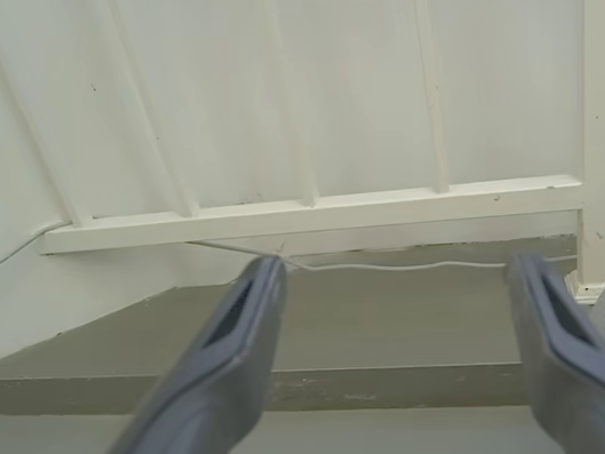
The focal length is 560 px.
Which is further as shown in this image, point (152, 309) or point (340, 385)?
point (152, 309)

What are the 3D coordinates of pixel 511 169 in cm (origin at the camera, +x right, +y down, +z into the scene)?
(37.3, -10.1, 95.1)

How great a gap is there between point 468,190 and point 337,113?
13.27 inches

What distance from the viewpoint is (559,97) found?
874mm

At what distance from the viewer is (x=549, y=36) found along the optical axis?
837 millimetres

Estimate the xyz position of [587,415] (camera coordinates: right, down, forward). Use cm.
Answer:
(3.9, 2.6, 7.1)

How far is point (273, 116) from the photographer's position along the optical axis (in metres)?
1.026

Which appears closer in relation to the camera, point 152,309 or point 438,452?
point 438,452

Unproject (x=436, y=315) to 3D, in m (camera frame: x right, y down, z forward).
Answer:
(0.200, 0.132, 0.810)

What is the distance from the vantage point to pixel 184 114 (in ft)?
3.389

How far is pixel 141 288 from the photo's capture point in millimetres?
1071

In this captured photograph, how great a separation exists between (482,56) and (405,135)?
18.7 centimetres

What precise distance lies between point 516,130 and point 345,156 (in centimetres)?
30.7

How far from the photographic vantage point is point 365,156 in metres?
1.015

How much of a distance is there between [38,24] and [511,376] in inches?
32.99

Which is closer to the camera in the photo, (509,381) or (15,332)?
(509,381)

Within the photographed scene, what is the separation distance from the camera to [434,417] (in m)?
0.727

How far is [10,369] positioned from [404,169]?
73.5cm

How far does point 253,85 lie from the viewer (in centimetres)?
101.0

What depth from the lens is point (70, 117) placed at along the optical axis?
3.033ft

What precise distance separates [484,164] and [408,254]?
0.211 m
